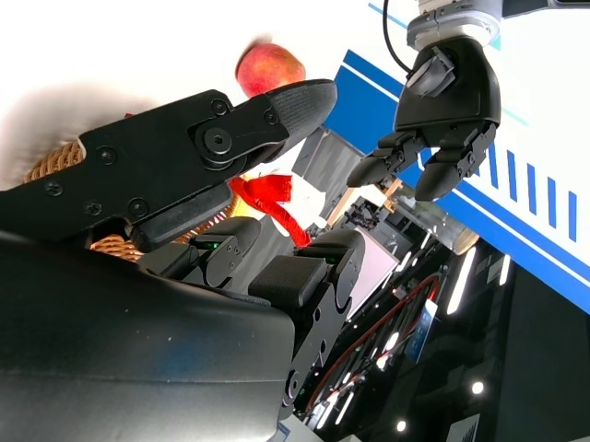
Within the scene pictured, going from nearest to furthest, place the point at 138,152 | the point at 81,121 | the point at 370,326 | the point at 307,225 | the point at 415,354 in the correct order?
the point at 138,152
the point at 81,121
the point at 307,225
the point at 415,354
the point at 370,326

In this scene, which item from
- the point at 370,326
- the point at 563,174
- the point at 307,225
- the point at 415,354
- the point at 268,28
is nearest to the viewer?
the point at 268,28

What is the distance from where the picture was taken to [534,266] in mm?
999

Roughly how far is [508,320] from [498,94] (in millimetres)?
3395

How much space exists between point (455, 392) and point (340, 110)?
9.431ft

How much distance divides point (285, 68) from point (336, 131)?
2.669 ft

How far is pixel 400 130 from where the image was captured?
1.145ft

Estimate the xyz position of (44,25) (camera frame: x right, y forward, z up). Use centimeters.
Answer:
(-13.9, 19.8, 10.9)

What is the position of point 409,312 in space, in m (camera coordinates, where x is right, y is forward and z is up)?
(1.337, 4.324, -1.061)

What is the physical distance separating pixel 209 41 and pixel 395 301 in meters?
4.883

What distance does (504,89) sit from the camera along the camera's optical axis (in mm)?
813

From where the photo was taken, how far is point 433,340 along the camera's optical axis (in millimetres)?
3702

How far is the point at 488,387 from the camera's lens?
2.819 metres

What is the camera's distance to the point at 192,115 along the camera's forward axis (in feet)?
0.258

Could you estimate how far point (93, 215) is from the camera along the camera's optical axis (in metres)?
0.066

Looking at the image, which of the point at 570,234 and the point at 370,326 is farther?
the point at 370,326

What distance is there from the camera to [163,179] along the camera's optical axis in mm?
73

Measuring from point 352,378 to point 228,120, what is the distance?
14.917ft

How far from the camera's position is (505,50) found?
763 millimetres

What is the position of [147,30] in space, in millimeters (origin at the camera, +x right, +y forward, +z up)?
(-107, 257, 138)

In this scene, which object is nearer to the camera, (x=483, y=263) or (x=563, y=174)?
(x=563, y=174)

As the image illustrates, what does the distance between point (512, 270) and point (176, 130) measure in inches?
158.83

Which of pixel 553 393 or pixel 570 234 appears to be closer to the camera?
pixel 570 234
